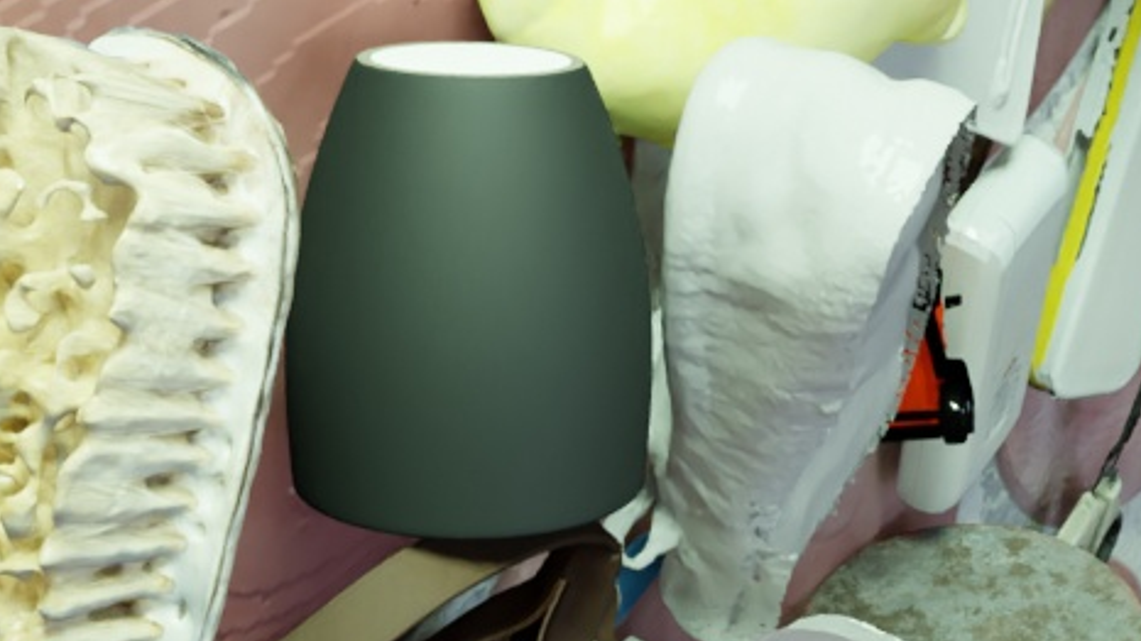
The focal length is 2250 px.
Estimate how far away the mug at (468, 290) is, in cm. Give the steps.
Opposite edges: (468, 40), (468, 540)
Physical size parallel to the image plane: about 11.8 cm
Size in pixels = 540 - 40 = 500 px
Distance = focal length * physical size / size in pixels = 2250 * 11.8 / 500 = 53.1 cm
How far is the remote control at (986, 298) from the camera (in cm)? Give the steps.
Opposite edges: (1025, 136), (941, 515)
Physical size parallel to the image plane: about 13.1 cm
Size in pixels = sqrt((1025 - 941)^2 + (515 - 136)^2) = 388 px
Distance = focal length * physical size / size in pixels = 2250 * 13.1 / 388 = 76.0 cm
